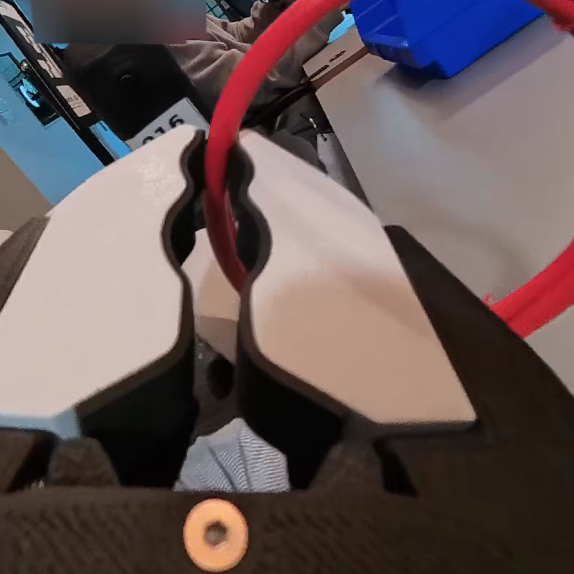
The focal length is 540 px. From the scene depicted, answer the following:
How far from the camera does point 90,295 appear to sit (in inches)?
3.14

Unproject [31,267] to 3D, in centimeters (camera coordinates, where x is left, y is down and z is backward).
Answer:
(4.1, -0.4, -8.3)

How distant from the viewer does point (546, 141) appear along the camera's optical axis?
13.51 inches

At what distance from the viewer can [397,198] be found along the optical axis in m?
0.406

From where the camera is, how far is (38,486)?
65mm

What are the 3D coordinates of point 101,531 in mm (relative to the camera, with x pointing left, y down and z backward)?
(18, 22, -55)

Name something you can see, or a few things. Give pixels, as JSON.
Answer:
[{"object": "blue bin", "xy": [515, 9]}]

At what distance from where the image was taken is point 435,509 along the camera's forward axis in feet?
0.203

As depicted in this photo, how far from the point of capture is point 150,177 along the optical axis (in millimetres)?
103

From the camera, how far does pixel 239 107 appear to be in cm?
11.5

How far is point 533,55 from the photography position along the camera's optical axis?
44.4cm
